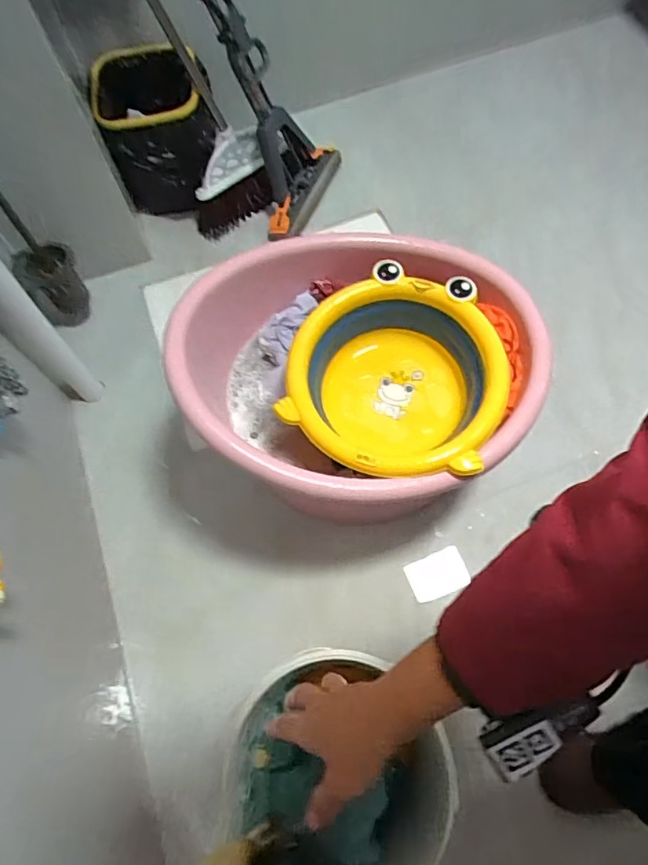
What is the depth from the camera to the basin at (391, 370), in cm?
74.9
